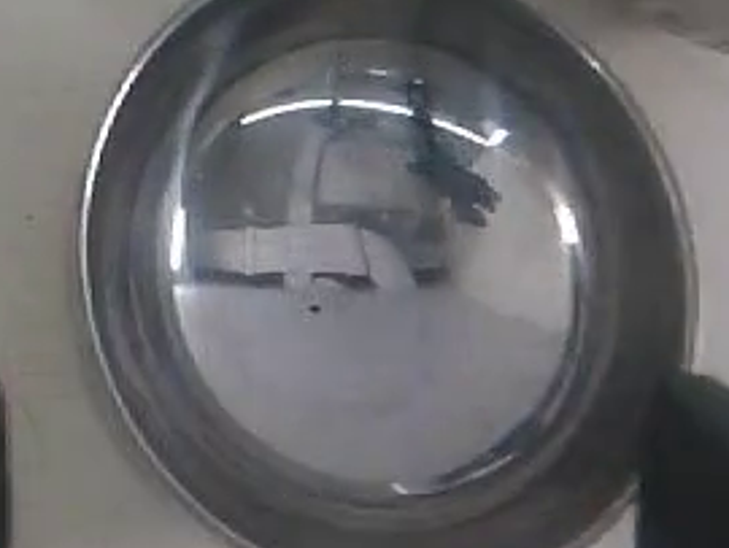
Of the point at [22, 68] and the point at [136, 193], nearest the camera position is the point at [136, 193].
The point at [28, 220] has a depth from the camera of 0.318 m.
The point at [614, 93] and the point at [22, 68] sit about 0.144 m from each other.
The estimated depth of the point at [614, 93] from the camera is 0.297 m.
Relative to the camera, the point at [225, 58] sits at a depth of 0.284 m.
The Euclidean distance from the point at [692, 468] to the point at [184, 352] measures 0.174 m.
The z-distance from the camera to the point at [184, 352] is 0.273 m.
